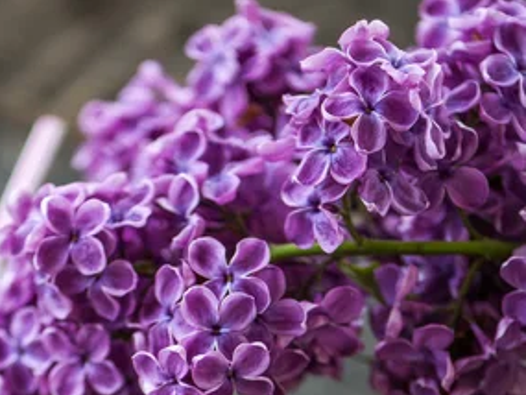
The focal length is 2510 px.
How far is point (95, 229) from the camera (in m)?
0.699
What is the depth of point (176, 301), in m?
0.687
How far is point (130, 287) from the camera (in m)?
0.701
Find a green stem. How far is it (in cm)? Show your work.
Pixel: (397, 250)
Endpoints: (270, 251), (515, 246)
Apparent size = sqrt((515 - 270)^2 + (251 - 246)^2) = 245 px
Actual size ≈ 6.8 cm
Depth = focal length * actual size / apparent size = 2510 * 6.8 / 245 = 69.7 cm
